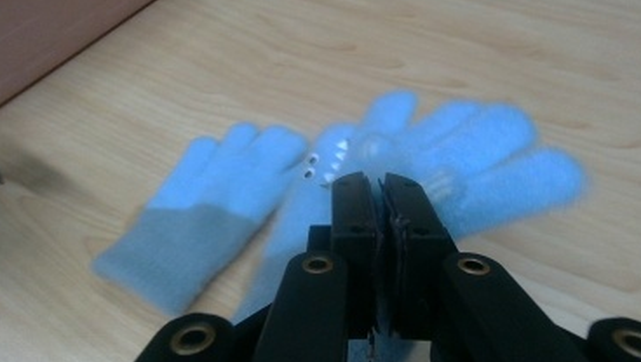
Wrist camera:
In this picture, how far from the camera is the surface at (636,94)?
Its depth is about 26.1 cm.
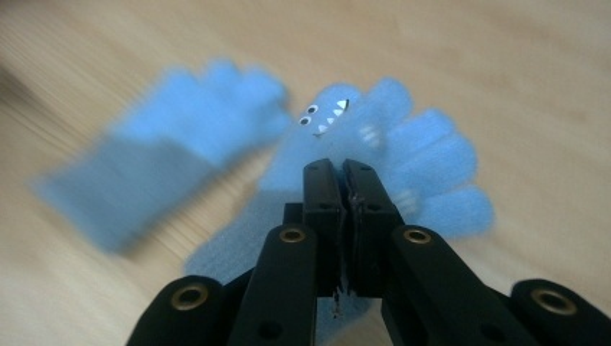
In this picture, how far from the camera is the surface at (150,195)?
Its depth is about 15.2 cm.
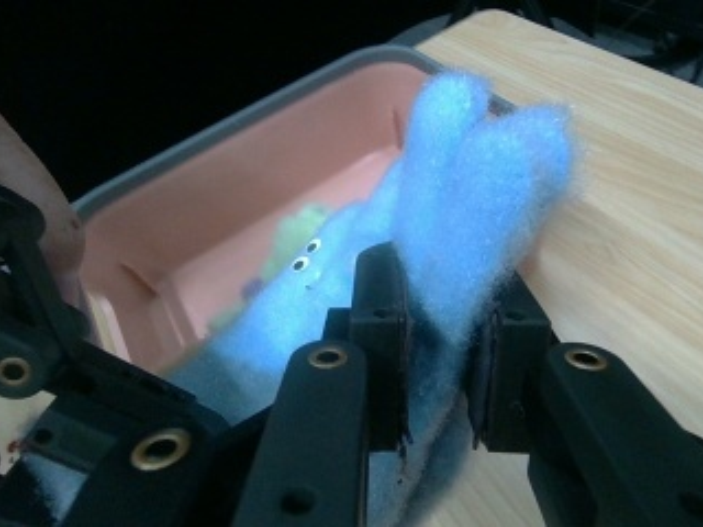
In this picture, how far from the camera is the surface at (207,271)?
Its depth is about 37.3 cm.
